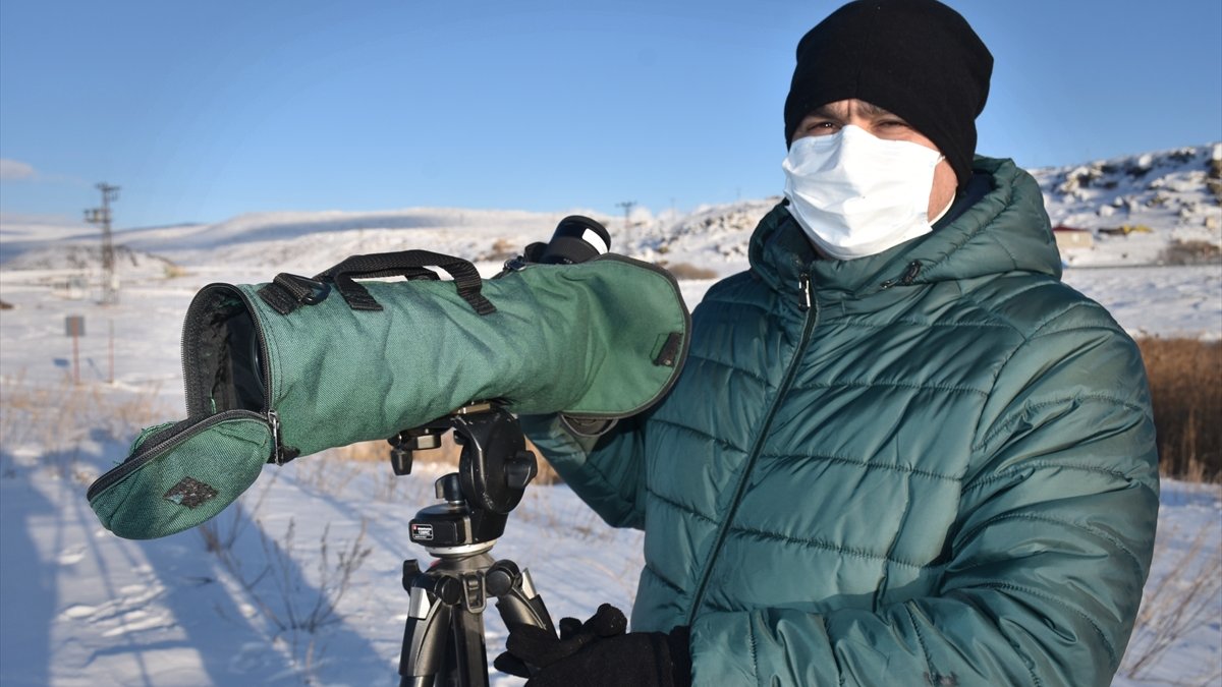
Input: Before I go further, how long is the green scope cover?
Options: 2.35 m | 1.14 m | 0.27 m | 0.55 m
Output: 0.55 m
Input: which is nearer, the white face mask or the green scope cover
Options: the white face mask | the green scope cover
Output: the green scope cover
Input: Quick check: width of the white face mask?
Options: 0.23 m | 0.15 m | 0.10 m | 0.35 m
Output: 0.15 m
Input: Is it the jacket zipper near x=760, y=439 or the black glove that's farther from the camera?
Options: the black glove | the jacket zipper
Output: the jacket zipper
